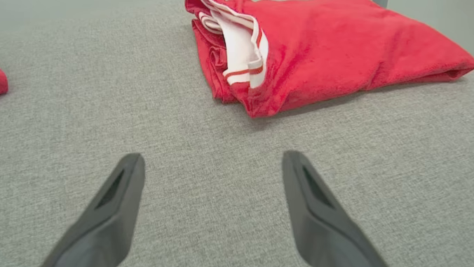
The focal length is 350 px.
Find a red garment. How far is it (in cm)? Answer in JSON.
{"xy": [327, 47], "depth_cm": 26.9}
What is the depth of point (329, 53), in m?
0.265
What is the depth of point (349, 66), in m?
0.258
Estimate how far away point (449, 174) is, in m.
0.214
